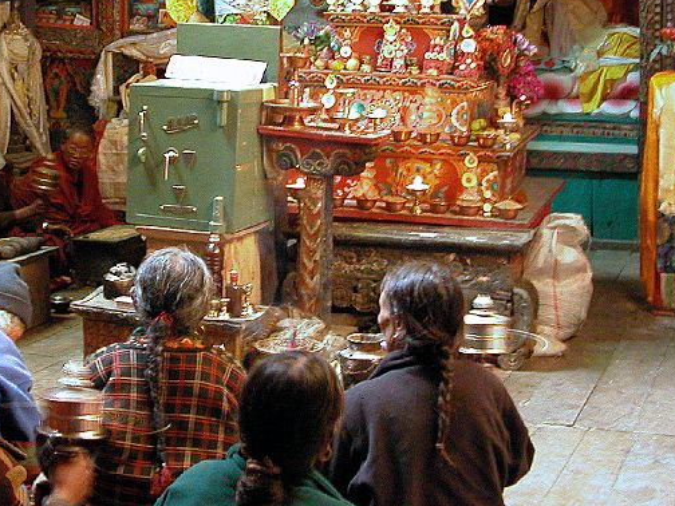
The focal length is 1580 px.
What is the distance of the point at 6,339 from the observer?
4.16m

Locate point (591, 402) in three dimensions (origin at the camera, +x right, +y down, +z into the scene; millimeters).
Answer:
(1092, 643, 7008)

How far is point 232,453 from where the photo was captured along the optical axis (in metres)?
3.01

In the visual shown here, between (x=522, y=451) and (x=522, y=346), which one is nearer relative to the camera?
(x=522, y=451)

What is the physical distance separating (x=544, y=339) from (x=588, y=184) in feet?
11.3

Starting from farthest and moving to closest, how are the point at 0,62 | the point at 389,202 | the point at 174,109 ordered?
the point at 0,62, the point at 389,202, the point at 174,109

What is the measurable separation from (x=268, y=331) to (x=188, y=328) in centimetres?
232

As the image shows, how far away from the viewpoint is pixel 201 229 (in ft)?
22.8

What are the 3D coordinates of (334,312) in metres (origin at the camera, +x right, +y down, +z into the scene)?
(-0.02, 0.31, 8.19)

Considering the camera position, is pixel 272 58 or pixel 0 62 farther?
pixel 0 62

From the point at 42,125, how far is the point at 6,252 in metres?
3.61

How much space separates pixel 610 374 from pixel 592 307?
1.48m

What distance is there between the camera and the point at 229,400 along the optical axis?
393 cm

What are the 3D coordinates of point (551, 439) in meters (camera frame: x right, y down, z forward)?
(0.84, 0.74, 6.43)

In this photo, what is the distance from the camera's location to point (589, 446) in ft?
20.8

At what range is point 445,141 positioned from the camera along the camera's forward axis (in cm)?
833

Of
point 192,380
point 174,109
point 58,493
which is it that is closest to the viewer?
point 58,493

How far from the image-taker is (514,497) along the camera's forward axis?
5752 mm

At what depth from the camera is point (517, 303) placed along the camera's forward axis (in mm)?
7758

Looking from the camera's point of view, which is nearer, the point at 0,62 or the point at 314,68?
the point at 314,68

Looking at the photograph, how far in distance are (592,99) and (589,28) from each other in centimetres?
65

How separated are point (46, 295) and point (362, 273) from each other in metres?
1.76

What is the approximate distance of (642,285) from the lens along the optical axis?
941 cm
